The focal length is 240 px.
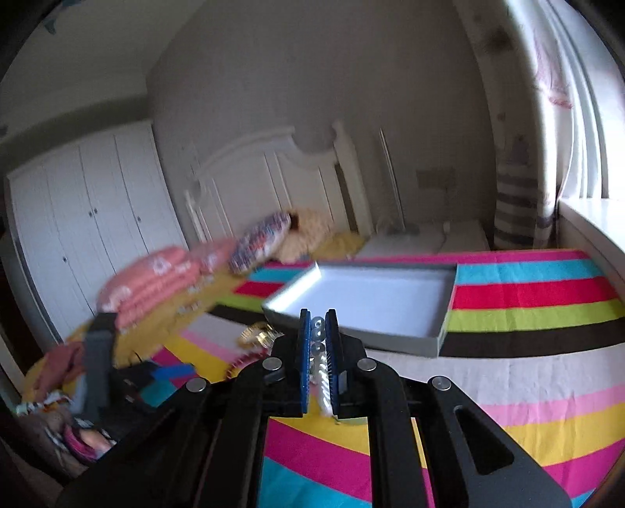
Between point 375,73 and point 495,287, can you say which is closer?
point 495,287

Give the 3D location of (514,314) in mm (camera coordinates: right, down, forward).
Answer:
(256, 72, 227)

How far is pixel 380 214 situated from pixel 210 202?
1264mm

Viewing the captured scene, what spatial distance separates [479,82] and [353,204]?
0.83 metres

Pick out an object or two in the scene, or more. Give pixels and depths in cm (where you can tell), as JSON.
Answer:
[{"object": "white wardrobe", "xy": [86, 219]}, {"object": "clear bead necklace", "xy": [317, 344]}, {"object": "tray", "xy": [371, 301], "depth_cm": 37.3}]

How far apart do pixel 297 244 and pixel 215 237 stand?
1.07 m

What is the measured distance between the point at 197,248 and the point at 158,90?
164.3 cm

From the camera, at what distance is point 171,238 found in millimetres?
2060

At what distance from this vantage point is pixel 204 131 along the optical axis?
1.43 meters

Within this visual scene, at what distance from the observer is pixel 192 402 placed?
0.05m

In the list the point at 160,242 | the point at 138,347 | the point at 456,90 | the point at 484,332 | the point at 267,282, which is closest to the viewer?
the point at 484,332

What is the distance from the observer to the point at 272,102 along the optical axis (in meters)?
1.10

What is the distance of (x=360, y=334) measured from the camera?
0.28 metres

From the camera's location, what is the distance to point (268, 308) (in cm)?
38.2

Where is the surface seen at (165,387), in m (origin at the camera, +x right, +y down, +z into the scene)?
(-0.226, 0.194, 0.273)

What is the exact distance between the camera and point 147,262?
1.16 metres

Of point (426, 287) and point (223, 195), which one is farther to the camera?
point (223, 195)

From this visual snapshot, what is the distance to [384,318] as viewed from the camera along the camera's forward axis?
0.32 metres
